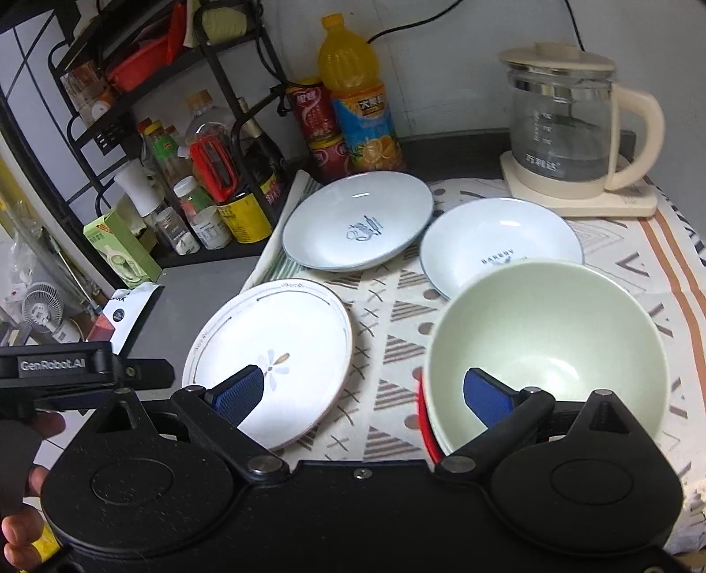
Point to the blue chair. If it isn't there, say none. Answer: none
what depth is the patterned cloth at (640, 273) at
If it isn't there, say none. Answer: I'd estimate 275 millimetres.
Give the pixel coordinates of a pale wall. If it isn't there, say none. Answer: (463, 66)
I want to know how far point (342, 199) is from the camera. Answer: Roughly 485 millimetres from the viewpoint.
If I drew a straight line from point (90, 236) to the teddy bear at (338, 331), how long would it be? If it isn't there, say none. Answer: none
